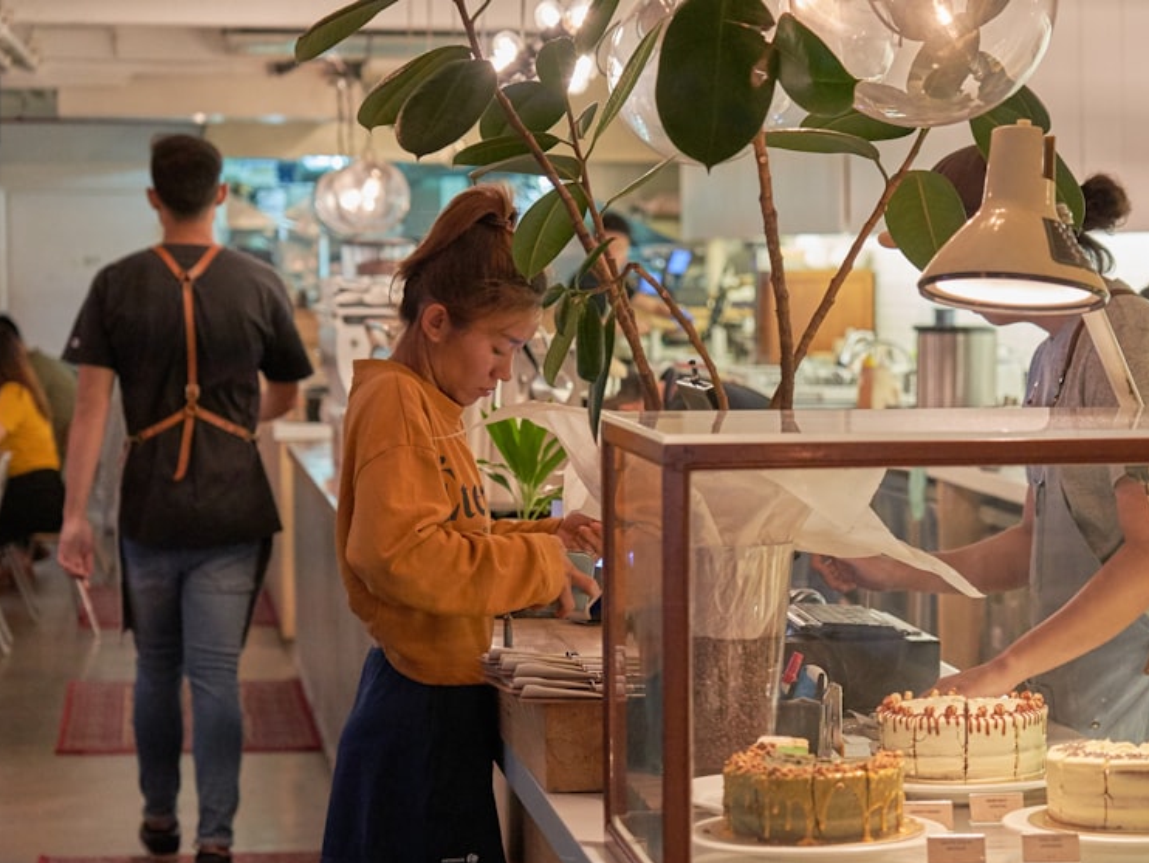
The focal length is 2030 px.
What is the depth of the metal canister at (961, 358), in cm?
720.7
